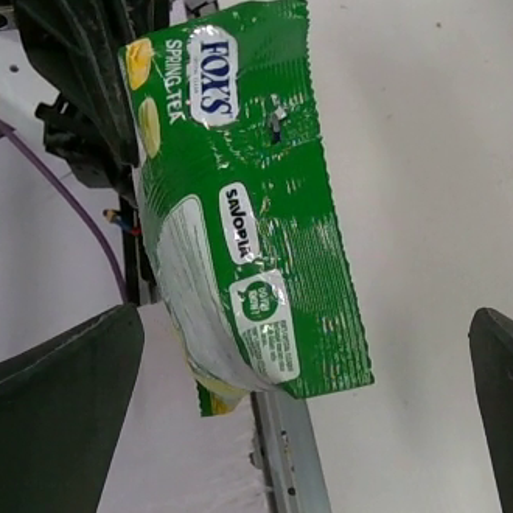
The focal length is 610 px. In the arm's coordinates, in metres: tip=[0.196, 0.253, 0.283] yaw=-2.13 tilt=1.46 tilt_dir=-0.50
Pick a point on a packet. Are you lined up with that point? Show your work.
Packet: at (240, 223)
Going straight down, the gripper lands at: (305, 319)
Offset right in the image: about -0.012 m
Offset up in the image: about 0.022 m
Image right, in the arm's axes = (cos(yaw), sin(yaw)) = (cos(-2.13), sin(-2.13)) = (-0.531, -0.848)
Image up, in the arm's axes = (-sin(yaw), cos(yaw)) = (0.848, -0.531)
Move = offset right * image right + offset up * image up = -0.012 * (-0.531, -0.848) + 0.022 * (0.848, -0.531) = (0.025, -0.002) m
New position = tip + move = (0.196, 0.253) + (0.025, -0.002) = (0.221, 0.251) m
Distance to move = sqrt(0.025^2 + (-0.002)^2) = 0.025 m
Lined up (within 0.02 m)? 0.025 >= 0.02, so no
